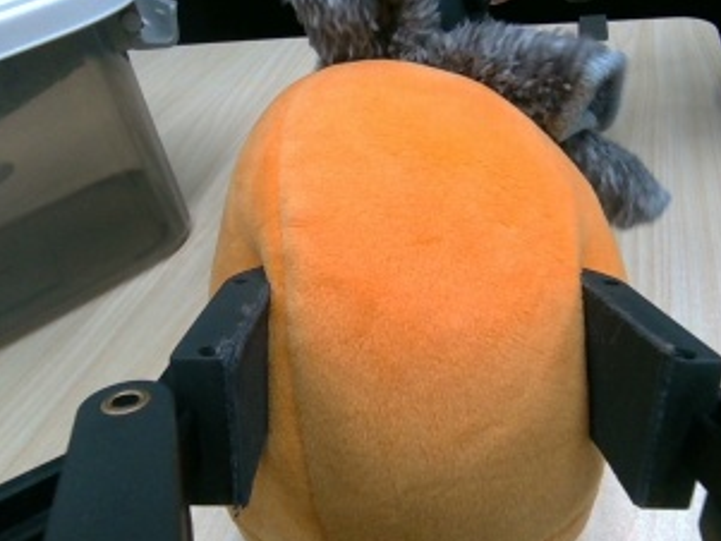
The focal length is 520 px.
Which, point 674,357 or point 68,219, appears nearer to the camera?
point 674,357

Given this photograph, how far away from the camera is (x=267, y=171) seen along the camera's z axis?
95mm

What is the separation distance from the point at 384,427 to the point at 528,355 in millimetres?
24

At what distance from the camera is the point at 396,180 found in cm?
9.1

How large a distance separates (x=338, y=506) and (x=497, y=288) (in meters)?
0.04

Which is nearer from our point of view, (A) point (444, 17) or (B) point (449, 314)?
(B) point (449, 314)

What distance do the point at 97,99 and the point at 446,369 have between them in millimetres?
214

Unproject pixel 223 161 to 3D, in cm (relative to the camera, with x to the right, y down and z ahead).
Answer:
(-9.2, -7.4, 35.3)

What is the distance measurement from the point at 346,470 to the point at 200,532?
12.5cm

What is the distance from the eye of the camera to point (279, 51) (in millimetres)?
485

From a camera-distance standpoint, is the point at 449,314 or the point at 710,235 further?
the point at 710,235

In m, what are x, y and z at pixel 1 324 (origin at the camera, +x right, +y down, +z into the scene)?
(-0.173, 0.026, 0.253)

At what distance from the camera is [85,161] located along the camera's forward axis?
23.6 cm

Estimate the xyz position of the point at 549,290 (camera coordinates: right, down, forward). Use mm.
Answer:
(30, 3, 83)

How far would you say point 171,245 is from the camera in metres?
0.29

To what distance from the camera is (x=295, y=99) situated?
4.25 inches

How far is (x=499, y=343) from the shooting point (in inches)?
3.08

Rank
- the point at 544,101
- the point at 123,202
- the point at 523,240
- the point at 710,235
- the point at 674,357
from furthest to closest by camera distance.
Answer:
the point at 123,202
the point at 710,235
the point at 544,101
the point at 523,240
the point at 674,357

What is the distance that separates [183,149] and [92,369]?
0.19 metres

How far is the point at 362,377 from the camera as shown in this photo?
0.254 ft

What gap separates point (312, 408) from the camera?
3.12 inches

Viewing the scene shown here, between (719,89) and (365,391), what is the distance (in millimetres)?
344

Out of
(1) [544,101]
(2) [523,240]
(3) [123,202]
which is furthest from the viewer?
(3) [123,202]
